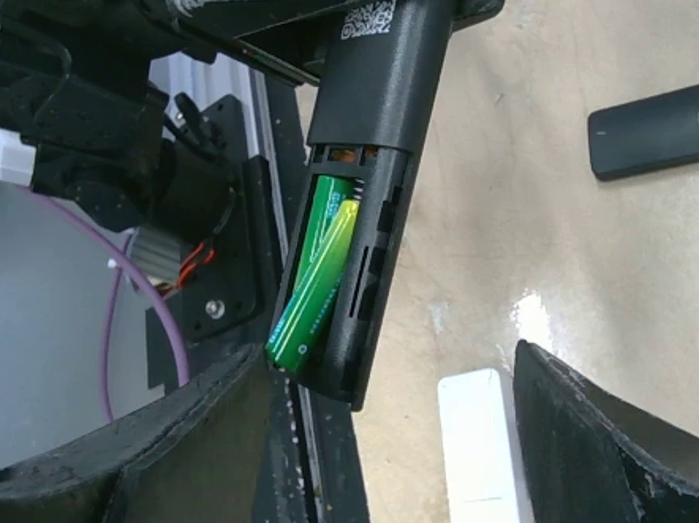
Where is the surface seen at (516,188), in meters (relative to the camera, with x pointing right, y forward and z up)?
(0.094, 0.347, 0.041)

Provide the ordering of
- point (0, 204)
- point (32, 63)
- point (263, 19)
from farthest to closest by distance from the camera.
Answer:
point (0, 204)
point (32, 63)
point (263, 19)

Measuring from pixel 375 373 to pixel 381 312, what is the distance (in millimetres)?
226

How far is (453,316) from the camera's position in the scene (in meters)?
0.345

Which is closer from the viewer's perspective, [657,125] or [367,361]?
[367,361]

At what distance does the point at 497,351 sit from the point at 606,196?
98 mm

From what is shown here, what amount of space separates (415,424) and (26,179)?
259 millimetres

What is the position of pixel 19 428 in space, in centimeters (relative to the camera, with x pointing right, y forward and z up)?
(-28.7, 55.6, -14.7)

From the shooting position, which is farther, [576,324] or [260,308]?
[260,308]

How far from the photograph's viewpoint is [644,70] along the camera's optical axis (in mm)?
323

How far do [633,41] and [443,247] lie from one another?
0.154 m

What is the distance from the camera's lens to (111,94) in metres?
0.298

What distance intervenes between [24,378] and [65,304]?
0.077 metres

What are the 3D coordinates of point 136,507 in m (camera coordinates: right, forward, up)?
(-0.025, 0.073, -0.029)

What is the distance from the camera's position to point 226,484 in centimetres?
10.9

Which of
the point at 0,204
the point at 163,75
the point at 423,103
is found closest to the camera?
the point at 423,103

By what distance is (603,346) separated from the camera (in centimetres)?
29.1

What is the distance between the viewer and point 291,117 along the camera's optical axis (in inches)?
19.05

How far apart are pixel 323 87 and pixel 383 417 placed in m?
0.233

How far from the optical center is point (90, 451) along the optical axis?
8.3 centimetres

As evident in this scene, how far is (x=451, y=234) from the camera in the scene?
0.363 meters

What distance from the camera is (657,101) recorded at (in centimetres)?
30.0
